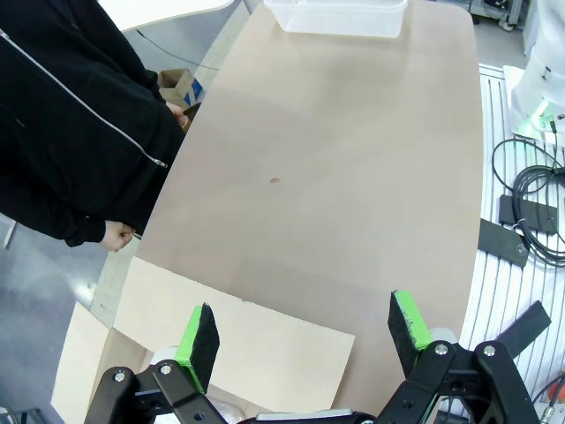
Checking: how far is the tub at pixel (x=335, y=16) from my camera right now, in centimetres? No need to be exact. Write numbers in words.
Sixty centimetres
Determine whether the point at (x=88, y=290) is positioned farther from the camera than the point at (x=338, y=184).
Yes
Which one is more in the foreground, the point at (x=361, y=245) or the point at (x=44, y=310)?
The point at (x=361, y=245)
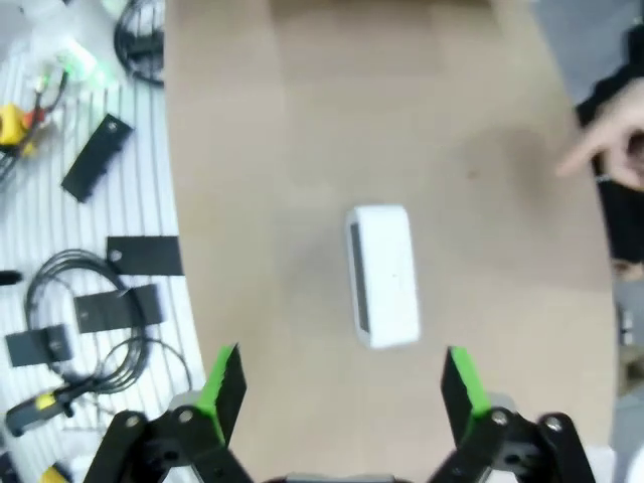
Checking: how far is the clock at pixel (x=384, y=275) from my camera right now, in centimetres? No need to be exact. Write numbers in words.
Thirty-three centimetres
Determine whether the point at (x=396, y=305) is positioned farther from the camera than the point at (x=378, y=105).
No
